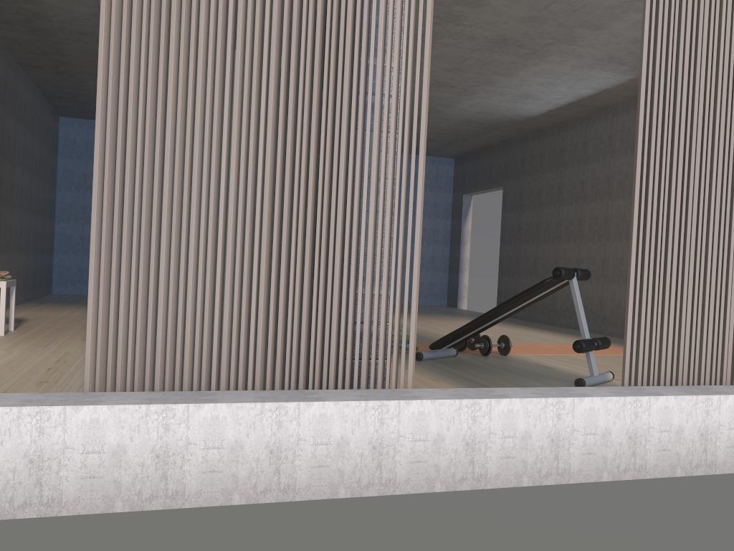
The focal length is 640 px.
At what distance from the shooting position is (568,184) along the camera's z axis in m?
8.46

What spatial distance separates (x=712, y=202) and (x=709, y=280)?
0.33 m

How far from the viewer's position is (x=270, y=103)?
2.13m

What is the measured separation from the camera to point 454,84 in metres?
7.11

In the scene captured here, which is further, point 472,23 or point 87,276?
point 87,276

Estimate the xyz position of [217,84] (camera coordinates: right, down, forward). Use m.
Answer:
(-0.49, -0.62, 2.08)

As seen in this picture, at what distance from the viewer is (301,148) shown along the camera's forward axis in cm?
220

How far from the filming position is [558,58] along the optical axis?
6.09m

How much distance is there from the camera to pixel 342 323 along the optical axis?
2230 millimetres

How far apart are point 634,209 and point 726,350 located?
0.77m

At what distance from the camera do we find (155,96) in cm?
205

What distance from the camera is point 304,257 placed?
2190 mm

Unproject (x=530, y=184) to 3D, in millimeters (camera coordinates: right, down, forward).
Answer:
(2400, -1334, 9355)

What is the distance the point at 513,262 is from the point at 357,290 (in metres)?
7.31

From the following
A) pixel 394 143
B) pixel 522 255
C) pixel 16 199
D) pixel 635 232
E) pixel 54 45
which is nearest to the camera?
pixel 394 143

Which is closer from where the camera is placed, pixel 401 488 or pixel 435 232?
pixel 401 488

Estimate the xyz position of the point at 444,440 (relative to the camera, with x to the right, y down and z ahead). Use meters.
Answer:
(0.26, 0.55, 2.13)

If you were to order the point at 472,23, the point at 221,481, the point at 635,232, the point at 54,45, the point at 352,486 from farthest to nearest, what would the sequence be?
1. the point at 54,45
2. the point at 472,23
3. the point at 635,232
4. the point at 352,486
5. the point at 221,481

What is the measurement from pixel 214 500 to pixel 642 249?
193 centimetres

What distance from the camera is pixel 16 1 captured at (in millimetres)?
5363

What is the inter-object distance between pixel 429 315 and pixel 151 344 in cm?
758

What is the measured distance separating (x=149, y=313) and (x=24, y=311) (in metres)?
5.89

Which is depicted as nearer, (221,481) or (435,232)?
(221,481)
